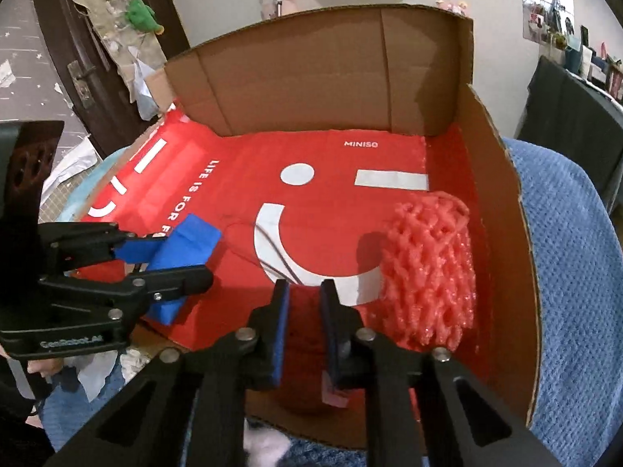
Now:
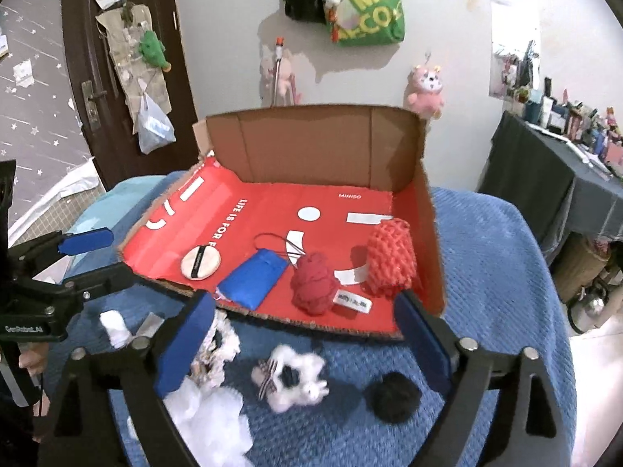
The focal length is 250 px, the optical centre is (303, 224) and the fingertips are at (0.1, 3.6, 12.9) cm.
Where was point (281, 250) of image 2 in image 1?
[247, 233]
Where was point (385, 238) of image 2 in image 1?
[417, 238]
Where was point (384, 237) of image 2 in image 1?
[415, 236]
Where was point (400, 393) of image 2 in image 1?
out of view
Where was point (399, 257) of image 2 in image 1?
[443, 286]
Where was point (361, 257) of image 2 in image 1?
[373, 253]
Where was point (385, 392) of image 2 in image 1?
out of view
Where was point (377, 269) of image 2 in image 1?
[397, 304]
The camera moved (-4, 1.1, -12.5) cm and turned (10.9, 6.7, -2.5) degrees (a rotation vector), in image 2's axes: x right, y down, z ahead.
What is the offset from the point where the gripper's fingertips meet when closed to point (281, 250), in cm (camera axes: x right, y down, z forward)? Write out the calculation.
Same point in image 1: (247, 233)
Lens distortion: small
Corrected for the turn = (247, 233) rotated by (-10.9, -6.7, 2.5) degrees = (212, 279)
Shift in x = 212 - 281 = -69 px
Pixels from centre = 212 - 303 = -91 px
Depth = (focal length · move right - pixels from centre · move ahead) / shift = (250 · (-4) - (-91) · (-12.5)) / (-69) = (-1000 - 1137.5) / (-69) = -2137.5 / (-69) = 31.0 cm
Right of the camera = (x - centre x) · depth / focal length = (281 - 303) · 31.0 / 250 = -2.7 cm
Down from the camera = (y - centre y) · depth / focal length = (250 - 224) · 31.0 / 250 = 3.2 cm
From the fingertips = (right, down, depth) - fingertips = (-2.7, 3.2, 31.0) - (0.1, 3.6, 12.9) = (-2.8, -0.4, 18.1) cm
If I closed now, would that point be between the fingertips? no
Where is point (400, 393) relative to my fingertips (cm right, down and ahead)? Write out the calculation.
Same point in image 1: out of view, so can't triangulate
Estimated depth ≈ 14.4 cm
Right of the camera ≈ 7.2 cm
Down from the camera ≈ 12.6 cm
From the fingertips = (right, down, depth) - fingertips = (7.2, 12.6, 14.4) - (0.1, 3.6, 12.9) = (7.1, 9.0, 1.5) cm
If I closed now, would that point be between the fingertips? no
